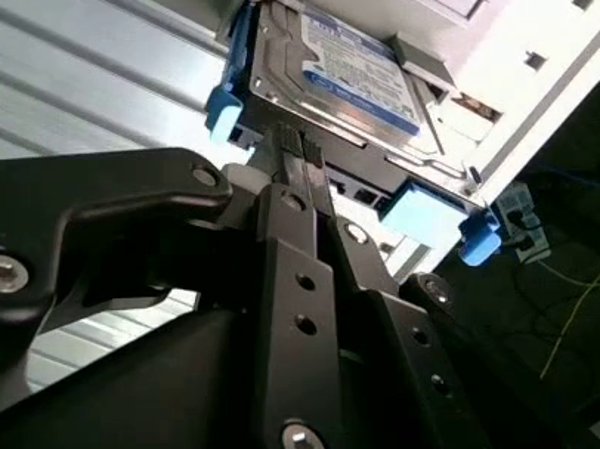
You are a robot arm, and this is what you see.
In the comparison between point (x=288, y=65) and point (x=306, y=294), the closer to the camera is point (x=306, y=294).
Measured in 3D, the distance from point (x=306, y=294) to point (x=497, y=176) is 33.3 cm.
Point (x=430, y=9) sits 32.4 cm from the camera.
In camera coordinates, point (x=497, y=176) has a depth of 39.8 cm.
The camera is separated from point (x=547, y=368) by 168.3 cm.
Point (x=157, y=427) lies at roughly 6.7 cm from the camera.
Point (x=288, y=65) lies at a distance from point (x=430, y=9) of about 13.6 cm.
